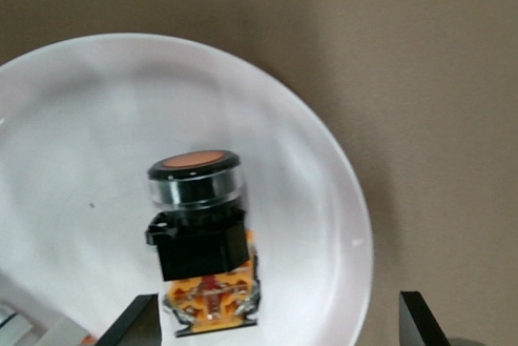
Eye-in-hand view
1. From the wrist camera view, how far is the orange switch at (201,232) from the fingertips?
approx 45 millimetres
